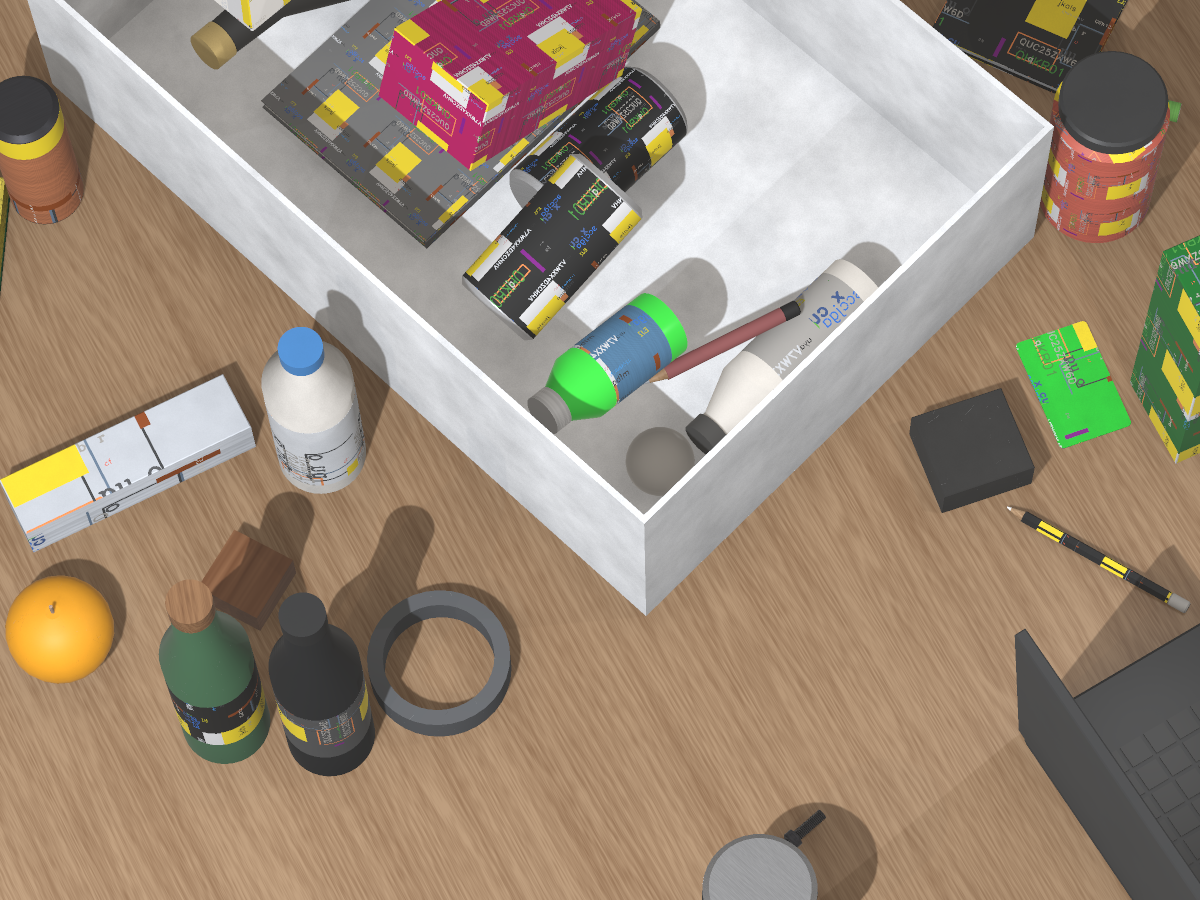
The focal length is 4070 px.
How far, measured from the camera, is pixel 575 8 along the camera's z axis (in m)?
2.83

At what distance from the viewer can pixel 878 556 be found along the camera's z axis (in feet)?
9.23

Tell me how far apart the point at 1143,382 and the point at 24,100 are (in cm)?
80.0

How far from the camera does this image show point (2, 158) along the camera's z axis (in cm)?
283.6

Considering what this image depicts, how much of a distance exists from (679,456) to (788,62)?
1.120 ft

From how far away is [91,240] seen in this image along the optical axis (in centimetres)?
291.8

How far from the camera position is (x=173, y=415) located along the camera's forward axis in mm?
2823

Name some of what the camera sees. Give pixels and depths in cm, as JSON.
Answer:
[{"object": "can", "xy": [609, 134], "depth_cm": 286.7}, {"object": "block", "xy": [248, 579], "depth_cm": 278.7}]

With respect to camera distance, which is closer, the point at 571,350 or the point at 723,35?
the point at 571,350

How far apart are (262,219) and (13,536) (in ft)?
0.92

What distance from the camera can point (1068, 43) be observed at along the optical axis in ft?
9.70

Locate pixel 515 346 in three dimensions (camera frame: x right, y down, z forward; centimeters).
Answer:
(-6.0, -7.3, 287.6)

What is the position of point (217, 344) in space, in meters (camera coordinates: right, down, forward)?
(-0.271, -0.075, 2.884)

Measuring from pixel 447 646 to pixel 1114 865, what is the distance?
0.48m

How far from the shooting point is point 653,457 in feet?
9.15

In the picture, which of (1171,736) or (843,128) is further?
(843,128)

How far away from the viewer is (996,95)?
2771 millimetres

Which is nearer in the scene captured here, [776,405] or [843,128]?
[776,405]
